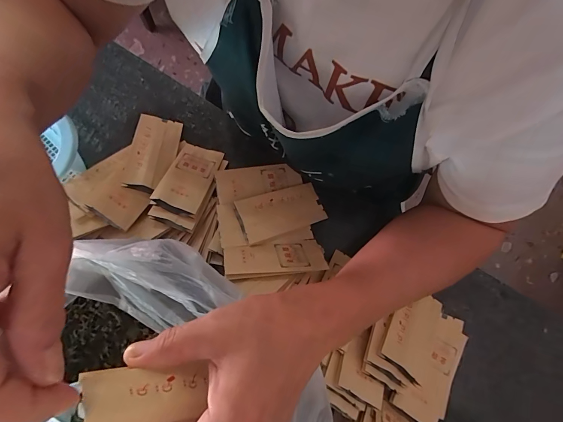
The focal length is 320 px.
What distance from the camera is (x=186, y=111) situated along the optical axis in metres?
0.434

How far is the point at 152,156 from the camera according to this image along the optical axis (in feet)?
1.259

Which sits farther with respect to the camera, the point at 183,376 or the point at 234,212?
the point at 234,212

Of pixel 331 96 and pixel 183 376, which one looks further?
pixel 331 96

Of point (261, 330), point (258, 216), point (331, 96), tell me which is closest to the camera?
point (261, 330)

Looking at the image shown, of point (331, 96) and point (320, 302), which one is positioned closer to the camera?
point (320, 302)

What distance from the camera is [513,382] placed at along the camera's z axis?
373mm

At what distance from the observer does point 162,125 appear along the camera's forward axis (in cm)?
41.5

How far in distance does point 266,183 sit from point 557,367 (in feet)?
1.327

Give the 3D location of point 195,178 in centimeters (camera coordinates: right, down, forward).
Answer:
(-10.2, -3.9, 38.3)

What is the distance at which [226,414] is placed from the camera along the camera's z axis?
15.9cm

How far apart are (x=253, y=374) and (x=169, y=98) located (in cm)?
38.6

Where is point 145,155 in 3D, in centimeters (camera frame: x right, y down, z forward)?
(-16.2, -6.6, 38.0)

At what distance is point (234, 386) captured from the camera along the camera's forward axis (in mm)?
167

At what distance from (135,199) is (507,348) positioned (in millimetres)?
469

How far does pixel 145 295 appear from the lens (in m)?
0.239

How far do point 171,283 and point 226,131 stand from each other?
0.858 ft

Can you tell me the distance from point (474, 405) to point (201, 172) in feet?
1.370

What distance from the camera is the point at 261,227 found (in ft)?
1.171

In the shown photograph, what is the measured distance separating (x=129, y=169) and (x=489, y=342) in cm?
47.2

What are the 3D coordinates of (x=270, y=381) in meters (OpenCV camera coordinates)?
(-0.006, 0.091, 0.171)

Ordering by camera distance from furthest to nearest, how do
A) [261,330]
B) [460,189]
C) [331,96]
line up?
1. [460,189]
2. [331,96]
3. [261,330]

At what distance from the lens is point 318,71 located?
24.0cm
